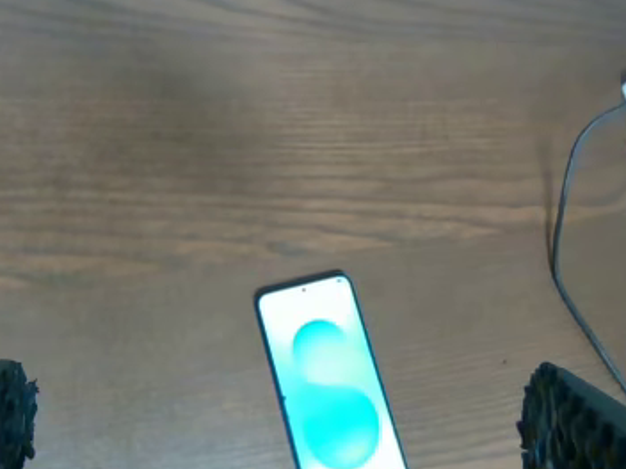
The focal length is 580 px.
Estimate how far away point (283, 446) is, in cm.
39.0
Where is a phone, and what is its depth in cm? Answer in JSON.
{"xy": [353, 468], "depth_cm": 39.0}
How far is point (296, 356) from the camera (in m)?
0.41
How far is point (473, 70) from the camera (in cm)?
55.4
